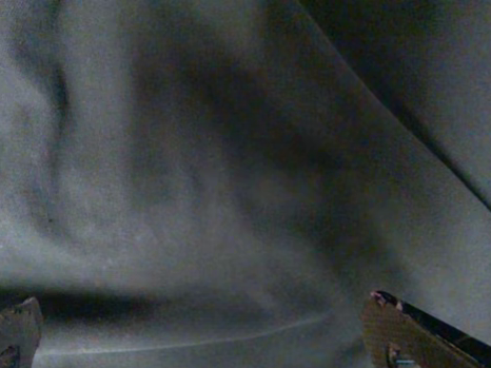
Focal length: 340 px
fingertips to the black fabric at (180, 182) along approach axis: 9.7 cm.
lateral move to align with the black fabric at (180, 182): Left: 1.1 cm.
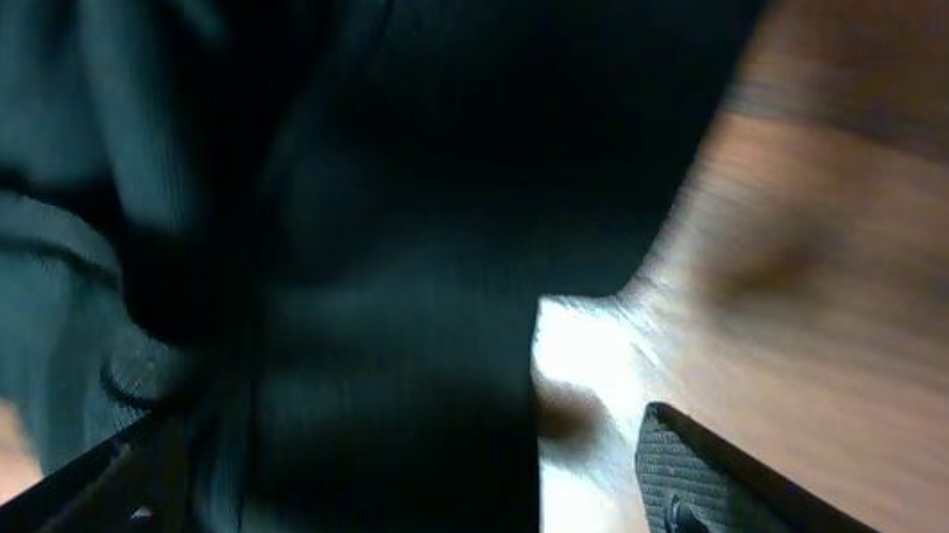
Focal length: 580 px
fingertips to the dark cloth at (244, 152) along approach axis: 5.2 cm.
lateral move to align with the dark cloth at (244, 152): Left: 3.6 cm.
